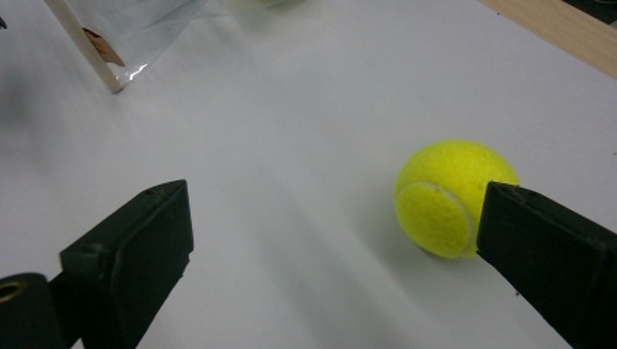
depth diff pixel 216,135 - pixel 380,271:
5.3 centimetres
far object pixel 125,285 vs pixel 320,22:
Pixel 320,22
farthest of pixel 154,306 and pixel 574,172:
Pixel 574,172
pixel 102,55 depth (from camera):
24.8 centimetres
pixel 320,22–pixel 102,55 distance:
19.3 centimetres
